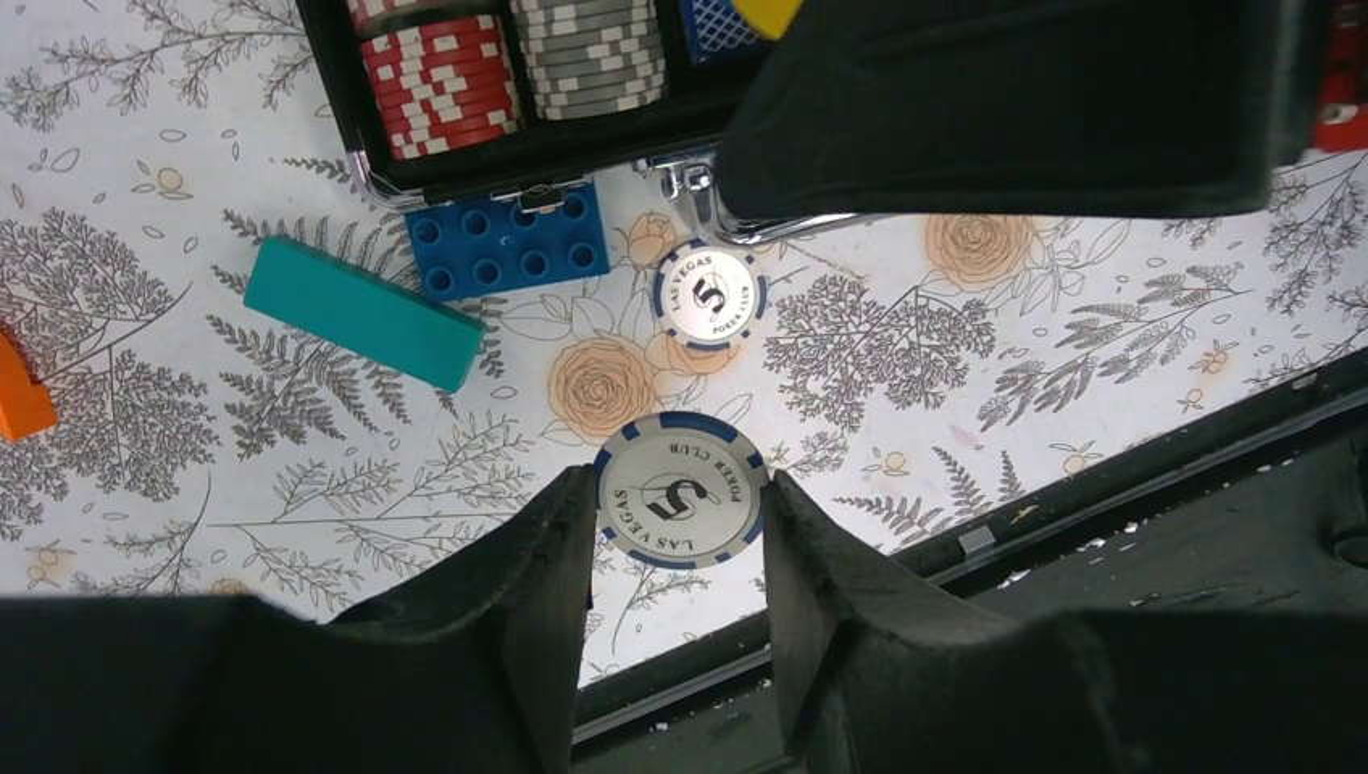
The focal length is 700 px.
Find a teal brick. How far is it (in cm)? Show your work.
Pixel: (362, 312)
Opposite edges: (253, 266), (473, 360)
Size in the image = sqrt((473 - 253)**2 + (360 - 266)**2) = 239 px
True size ~ 7.6 cm
Distance = focal length * true size / size in the image = 700 * 7.6 / 239 = 22.3 cm
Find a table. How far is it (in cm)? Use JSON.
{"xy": [1049, 323], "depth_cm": 25.8}
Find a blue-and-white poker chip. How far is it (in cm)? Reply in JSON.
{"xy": [678, 492], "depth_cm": 15.0}
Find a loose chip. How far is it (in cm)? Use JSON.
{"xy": [710, 295], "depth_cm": 24.6}
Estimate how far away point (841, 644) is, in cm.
6.6
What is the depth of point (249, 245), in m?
0.236
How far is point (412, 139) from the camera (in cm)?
18.6
